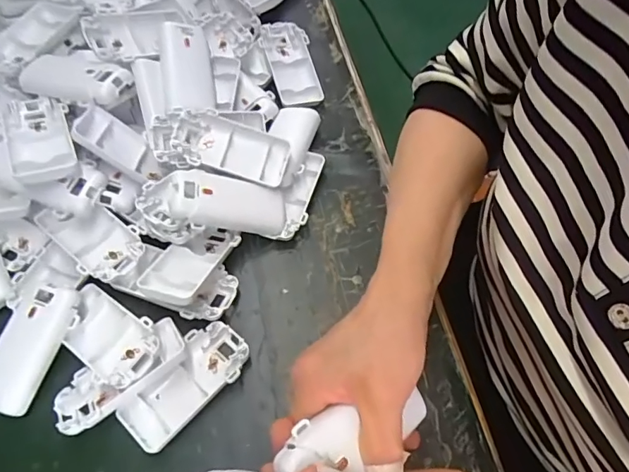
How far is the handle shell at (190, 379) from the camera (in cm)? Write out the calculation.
Endpoints: (129, 434), (237, 334)
Physical span ≈ 10.5 cm
Span in the image = sqrt((237 - 129)^2 + (434 - 334)^2) = 147 px
Focal length ≈ 470 px
Depth = focal length * physical span / span in the image = 470 * 10.5 / 147 = 33.6 cm
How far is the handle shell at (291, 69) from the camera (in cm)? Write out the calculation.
Endpoints: (278, 21), (302, 105)
Physical span ≈ 8.9 cm
Span in the image = sqrt((302 - 278)^2 + (105 - 21)^2) = 87 px
Depth = focal length * physical span / span in the image = 470 * 8.9 / 87 = 48.1 cm
